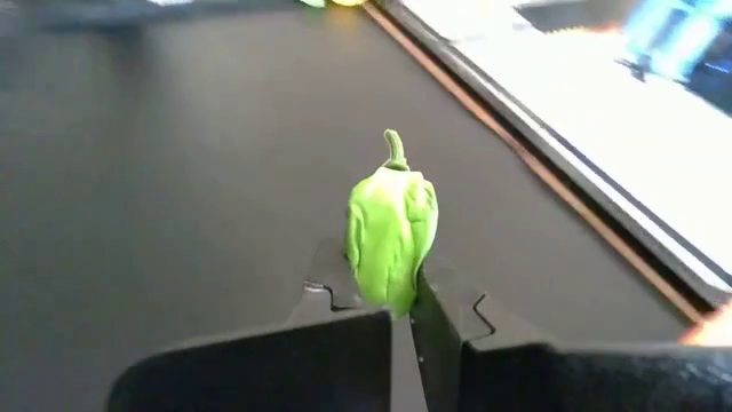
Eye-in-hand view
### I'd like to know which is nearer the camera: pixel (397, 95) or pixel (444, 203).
pixel (444, 203)

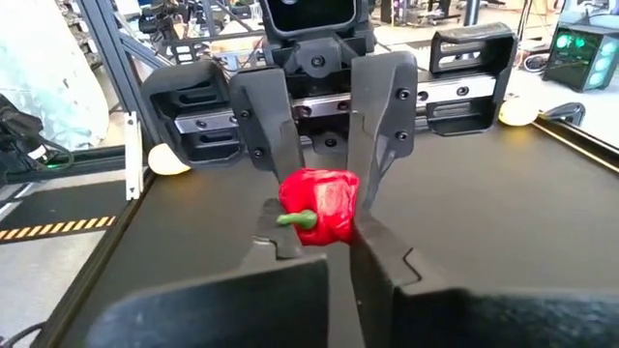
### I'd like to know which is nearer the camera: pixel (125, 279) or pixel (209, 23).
pixel (125, 279)

